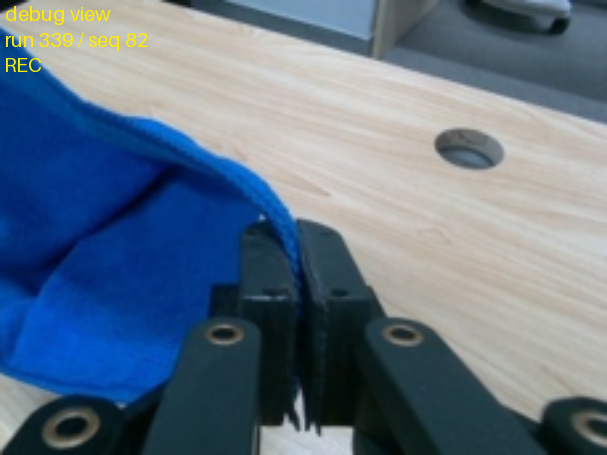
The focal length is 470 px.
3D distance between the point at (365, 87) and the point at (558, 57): 150.3 centimeters
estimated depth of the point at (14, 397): 22.6 centimeters
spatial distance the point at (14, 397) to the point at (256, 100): 29.3 centimeters
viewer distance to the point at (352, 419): 7.9 centimeters
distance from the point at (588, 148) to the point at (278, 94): 24.5 centimeters
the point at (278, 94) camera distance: 41.9 centimeters
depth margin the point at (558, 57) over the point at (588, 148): 126.4 centimeters
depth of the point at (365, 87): 42.8 centimeters
